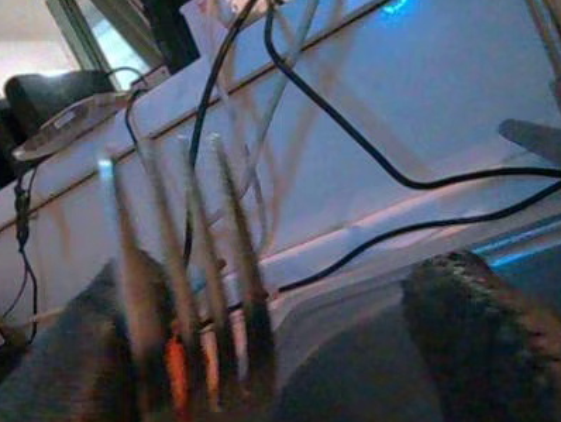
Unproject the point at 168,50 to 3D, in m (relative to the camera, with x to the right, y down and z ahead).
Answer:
(-0.117, -0.166, 0.589)

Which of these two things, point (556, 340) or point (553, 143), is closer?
point (556, 340)

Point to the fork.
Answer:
(188, 297)

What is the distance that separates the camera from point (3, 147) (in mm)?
705

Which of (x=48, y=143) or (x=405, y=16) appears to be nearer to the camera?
(x=405, y=16)

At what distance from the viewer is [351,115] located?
1.634ft

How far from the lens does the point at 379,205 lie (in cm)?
51.9

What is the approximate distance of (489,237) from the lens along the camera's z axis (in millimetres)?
433

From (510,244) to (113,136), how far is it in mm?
378

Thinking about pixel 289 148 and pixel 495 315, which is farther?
pixel 289 148

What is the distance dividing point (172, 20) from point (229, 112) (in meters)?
0.135

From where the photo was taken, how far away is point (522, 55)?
1.431ft

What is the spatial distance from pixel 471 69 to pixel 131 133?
30.9 cm

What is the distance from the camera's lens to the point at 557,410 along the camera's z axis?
6.3cm

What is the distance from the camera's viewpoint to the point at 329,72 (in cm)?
49.3

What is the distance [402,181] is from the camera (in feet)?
1.386

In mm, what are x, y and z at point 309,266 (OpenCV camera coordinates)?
(27, 54, 549)

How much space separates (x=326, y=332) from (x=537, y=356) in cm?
36.9
